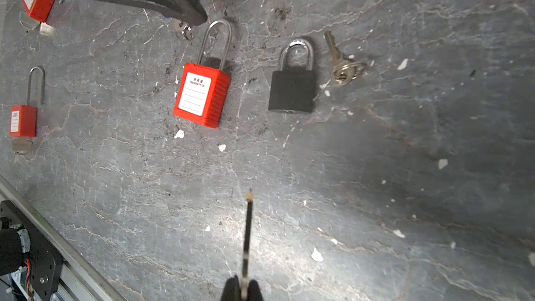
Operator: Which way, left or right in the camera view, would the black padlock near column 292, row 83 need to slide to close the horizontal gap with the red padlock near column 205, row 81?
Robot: Left
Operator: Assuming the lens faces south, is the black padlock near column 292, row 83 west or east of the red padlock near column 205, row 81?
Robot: West
